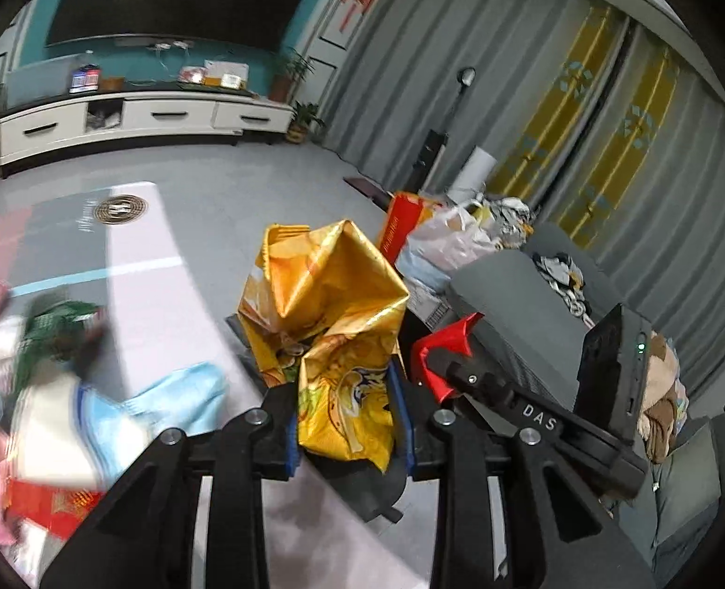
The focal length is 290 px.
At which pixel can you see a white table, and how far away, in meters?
(140,281), 0.241 meters

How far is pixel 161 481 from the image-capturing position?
0.153ft

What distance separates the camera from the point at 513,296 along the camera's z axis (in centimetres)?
72.6

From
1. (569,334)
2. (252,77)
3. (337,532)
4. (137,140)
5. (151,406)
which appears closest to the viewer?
(151,406)

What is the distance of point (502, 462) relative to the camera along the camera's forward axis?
0.215 feet

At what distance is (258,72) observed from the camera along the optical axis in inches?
60.27

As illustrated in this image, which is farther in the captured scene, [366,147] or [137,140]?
[366,147]

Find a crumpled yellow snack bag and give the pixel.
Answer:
[327,314]

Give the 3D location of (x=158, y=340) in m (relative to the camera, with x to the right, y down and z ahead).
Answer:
(-0.186, 0.043, 0.213)

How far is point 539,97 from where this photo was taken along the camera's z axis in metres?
1.21

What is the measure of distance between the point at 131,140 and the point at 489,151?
2.22 metres

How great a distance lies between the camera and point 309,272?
0.327 ft

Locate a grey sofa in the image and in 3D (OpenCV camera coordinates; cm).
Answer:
(514, 290), at (44.7, -1.0, 76.2)

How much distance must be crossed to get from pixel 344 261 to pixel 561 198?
1781 millimetres

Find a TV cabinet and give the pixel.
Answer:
[140,117]

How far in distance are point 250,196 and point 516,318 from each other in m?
1.24

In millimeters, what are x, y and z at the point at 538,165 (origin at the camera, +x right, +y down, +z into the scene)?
(1088, -778, 1386)

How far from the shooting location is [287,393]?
9.3 centimetres

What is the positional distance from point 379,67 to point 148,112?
1.78 metres

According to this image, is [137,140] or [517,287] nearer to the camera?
[517,287]

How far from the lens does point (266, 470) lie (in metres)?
0.06
